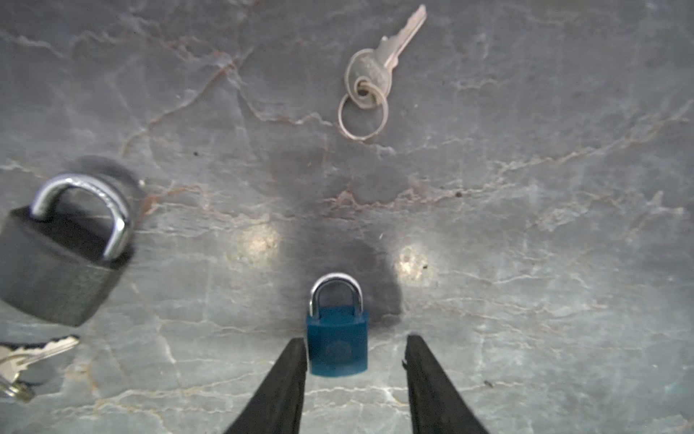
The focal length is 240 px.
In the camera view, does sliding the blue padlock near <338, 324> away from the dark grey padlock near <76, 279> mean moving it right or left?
Right.
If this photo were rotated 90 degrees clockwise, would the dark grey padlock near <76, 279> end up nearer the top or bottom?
Top.
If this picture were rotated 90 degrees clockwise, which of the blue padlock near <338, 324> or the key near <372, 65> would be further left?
The blue padlock.
